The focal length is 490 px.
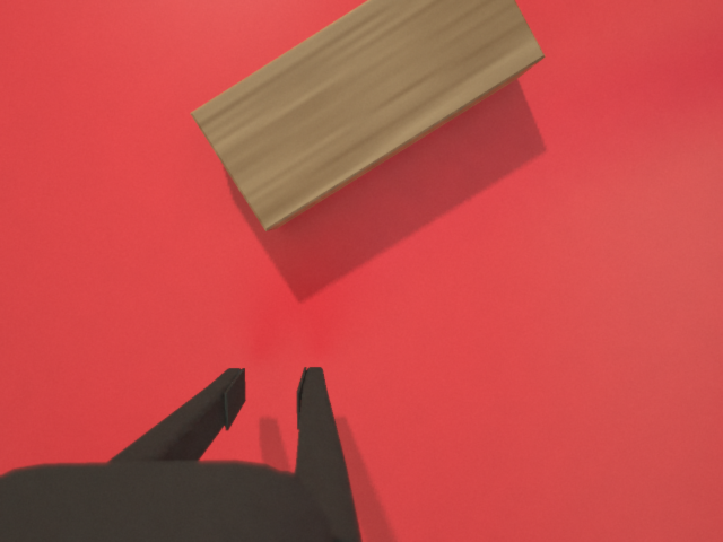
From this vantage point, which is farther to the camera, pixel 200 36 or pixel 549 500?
pixel 549 500

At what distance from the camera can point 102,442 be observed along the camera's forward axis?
0.640 ft

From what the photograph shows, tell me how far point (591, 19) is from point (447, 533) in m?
0.211

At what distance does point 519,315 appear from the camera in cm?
19.6

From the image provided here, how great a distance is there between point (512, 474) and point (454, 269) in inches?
3.52

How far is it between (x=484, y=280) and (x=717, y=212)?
0.096 meters

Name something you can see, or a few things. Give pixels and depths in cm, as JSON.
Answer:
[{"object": "block", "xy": [360, 96], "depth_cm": 15.8}]

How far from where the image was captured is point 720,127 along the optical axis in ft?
0.624

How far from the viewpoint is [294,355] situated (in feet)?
0.636

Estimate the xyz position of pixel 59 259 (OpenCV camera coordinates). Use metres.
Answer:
(-0.114, -0.004, 0.186)

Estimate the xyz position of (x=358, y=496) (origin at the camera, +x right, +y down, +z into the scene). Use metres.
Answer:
(-0.001, 0.092, 0.202)

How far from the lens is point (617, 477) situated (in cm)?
20.5

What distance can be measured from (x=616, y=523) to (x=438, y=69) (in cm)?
19.7

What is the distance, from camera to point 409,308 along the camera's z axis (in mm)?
194

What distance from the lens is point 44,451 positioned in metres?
0.194

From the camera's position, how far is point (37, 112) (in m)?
0.180

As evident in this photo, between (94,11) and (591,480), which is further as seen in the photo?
(591,480)
